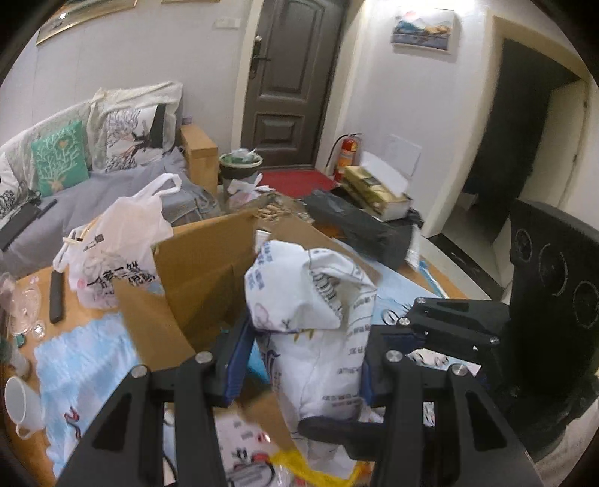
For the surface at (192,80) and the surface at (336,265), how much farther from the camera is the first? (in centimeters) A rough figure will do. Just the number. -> 98
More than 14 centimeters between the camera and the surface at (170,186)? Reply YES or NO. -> YES
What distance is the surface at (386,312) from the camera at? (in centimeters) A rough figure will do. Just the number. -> 41
